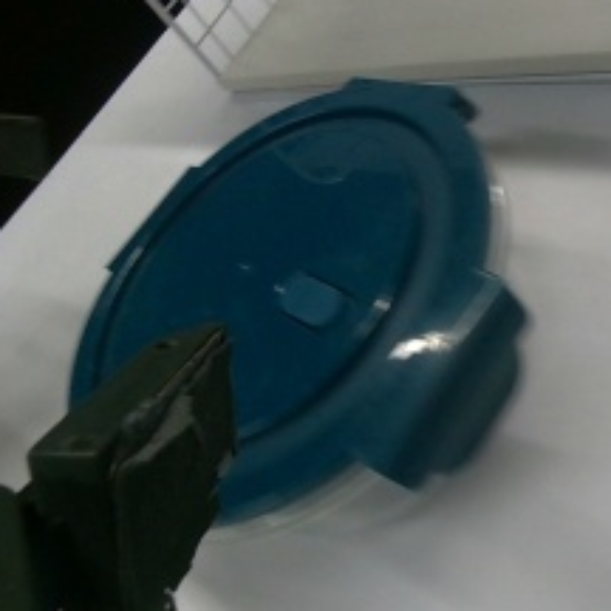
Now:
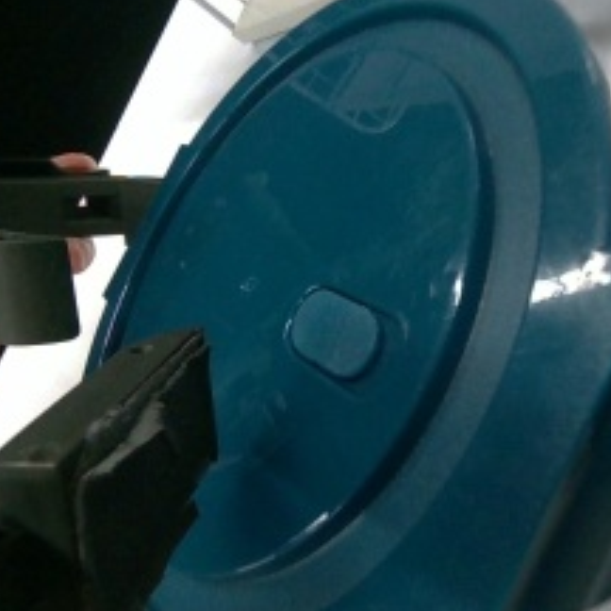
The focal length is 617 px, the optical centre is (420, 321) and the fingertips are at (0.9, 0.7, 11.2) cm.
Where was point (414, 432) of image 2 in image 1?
[356, 357]
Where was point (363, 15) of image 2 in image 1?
[348, 108]
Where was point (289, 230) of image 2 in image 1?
[278, 235]
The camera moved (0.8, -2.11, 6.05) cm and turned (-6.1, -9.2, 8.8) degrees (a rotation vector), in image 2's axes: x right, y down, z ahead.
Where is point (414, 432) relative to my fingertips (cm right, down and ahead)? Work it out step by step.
In image 1: (356, 357)
Lens distortion: small
With the camera's turn undone = (356, 357) rotated by (6.1, 9.2, -8.8) degrees = (456, 293)
Parallax in y = 293 - 432 = -139 px
Pixels from centre = 293 - 321 = -28 px
Depth = (focal length × move down - pixels from centre × move ahead) / parallax = (617 × (-2.11) - (-28) × 6.05) / (-139) = (-1301.87 - (-169.4)) / (-139) = -1132.47 / (-139) = 8.1 cm
Right of the camera = (x - centre x) × depth / focal length = (414 - 420) × 8.1 / 617 = -0.1 cm
Down from the camera = (y - centre y) × depth / focal length = (432 - 321) × 8.1 / 617 = 1.5 cm
Offset = (right, down, depth) - fingertips = (-0.1, 1.5, 8.1) - (0.9, 0.7, 11.2) = (-1.0, 0.8, -3.1) cm
Between the fingers? maybe
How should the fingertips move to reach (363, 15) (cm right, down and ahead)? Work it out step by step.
In image 1: (348, 108)
Lens distortion: small
With the camera's turn undone = (348, 108) rotated by (6.1, 9.2, -8.8) degrees = (408, 41)
Parallax in x = 408 - 363 = 45 px
Pixels from centre = 408 - 420 = -12 px
Depth = (focal length × move right - pixels from centre × move ahead) / parallax = (617 × 0.8 - (-12) × 6.05) / 45 = (493.6 - (-72.6)) / 45 = 566.2 / 45 = 12.6 cm
Right of the camera = (x - centre x) × depth / focal length = (363 - 420) × 12.6 / 617 = -1.2 cm
Down from the camera = (y - centre y) × depth / focal length = (15 - 321) × 12.6 / 617 = -6.2 cm
Offset = (right, down, depth) - fingertips = (-1.2, -6.2, 12.6) - (0.9, 0.7, 11.2) = (-2.1, -6.9, 1.4) cm
Between the fingers? no
